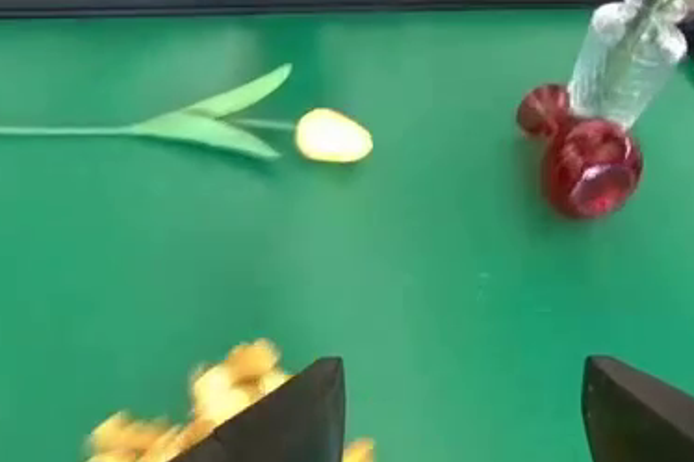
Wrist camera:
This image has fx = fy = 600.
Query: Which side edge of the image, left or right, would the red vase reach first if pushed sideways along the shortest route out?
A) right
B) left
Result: A
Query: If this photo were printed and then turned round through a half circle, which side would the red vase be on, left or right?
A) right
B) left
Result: B
